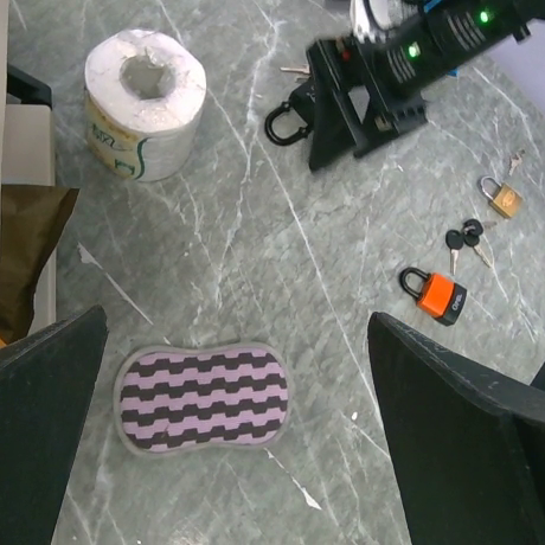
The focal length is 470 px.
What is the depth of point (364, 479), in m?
0.437
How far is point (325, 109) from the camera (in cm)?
43.1
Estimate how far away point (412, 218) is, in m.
0.535
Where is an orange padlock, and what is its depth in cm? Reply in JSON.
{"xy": [441, 297], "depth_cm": 49.2}
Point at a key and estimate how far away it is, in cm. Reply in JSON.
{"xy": [454, 239], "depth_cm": 54.0}
